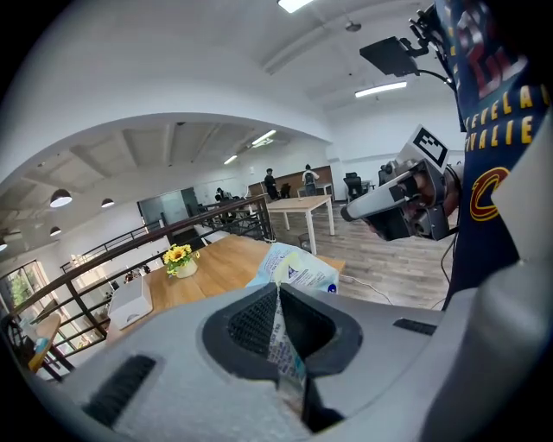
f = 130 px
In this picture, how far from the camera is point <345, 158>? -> 366.3 centimetres
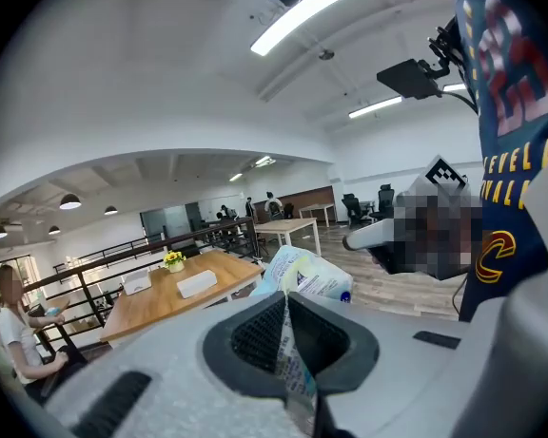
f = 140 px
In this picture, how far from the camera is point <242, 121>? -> 230.3 centimetres
